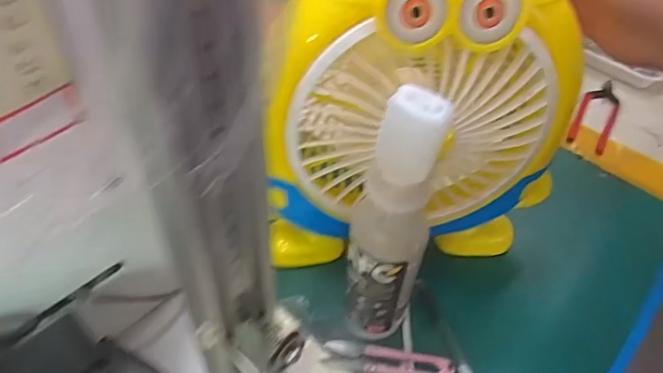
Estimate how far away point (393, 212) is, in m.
0.324
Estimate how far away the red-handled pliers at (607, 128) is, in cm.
63.6
